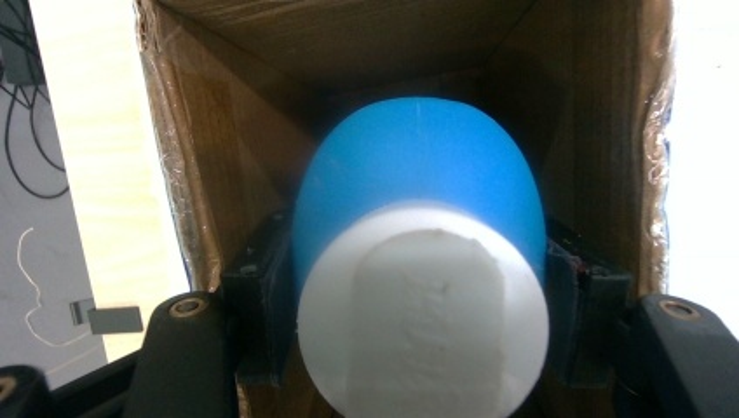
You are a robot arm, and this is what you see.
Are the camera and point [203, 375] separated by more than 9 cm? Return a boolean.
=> false
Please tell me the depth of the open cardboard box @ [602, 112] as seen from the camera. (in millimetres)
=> 90 mm
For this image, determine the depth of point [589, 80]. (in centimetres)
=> 9.4 cm
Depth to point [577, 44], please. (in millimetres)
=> 99 mm
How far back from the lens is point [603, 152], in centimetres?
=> 9.1 cm
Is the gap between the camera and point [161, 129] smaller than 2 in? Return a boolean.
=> false
